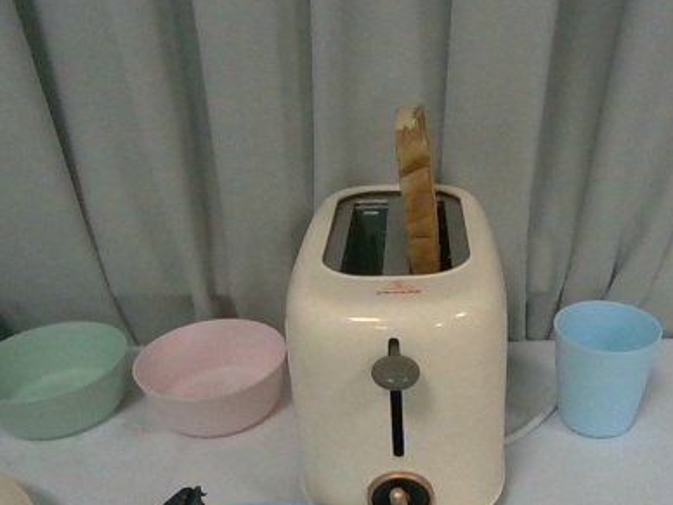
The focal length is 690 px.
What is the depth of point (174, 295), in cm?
59.3
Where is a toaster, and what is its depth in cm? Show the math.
Position in the image: (396, 353)
Opposite edges: (288, 357), (505, 357)
Size in pixels = 505 - 288 = 217 px
Real size ≈ 12.2 cm
Distance from the camera = focal length * real size / size in pixels = 690 * 12.2 / 217 = 38.8 cm
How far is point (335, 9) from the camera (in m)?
0.45
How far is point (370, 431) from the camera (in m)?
0.39
